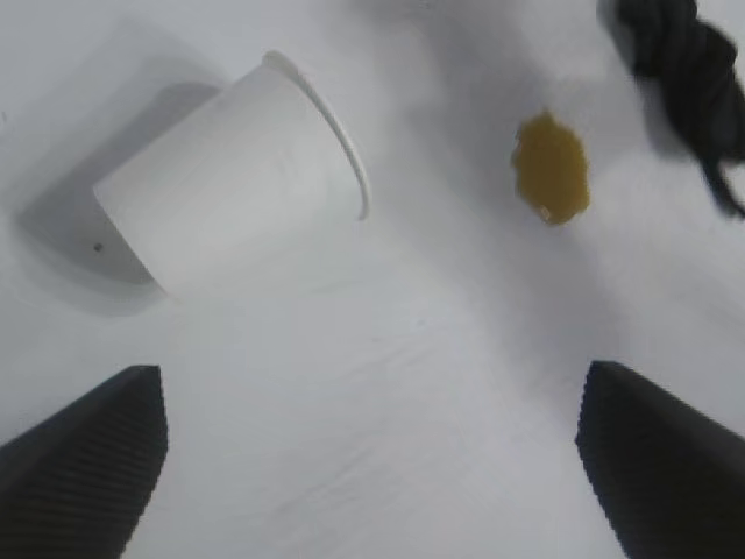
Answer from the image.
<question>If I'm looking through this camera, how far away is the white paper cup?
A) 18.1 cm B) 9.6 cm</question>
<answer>A) 18.1 cm</answer>
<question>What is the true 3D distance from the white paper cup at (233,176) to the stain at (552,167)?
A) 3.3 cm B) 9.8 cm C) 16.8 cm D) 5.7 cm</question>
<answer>C) 16.8 cm</answer>
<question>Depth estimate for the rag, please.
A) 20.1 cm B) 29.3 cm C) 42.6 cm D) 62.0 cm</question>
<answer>B) 29.3 cm</answer>
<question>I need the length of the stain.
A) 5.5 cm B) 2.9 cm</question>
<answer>A) 5.5 cm</answer>
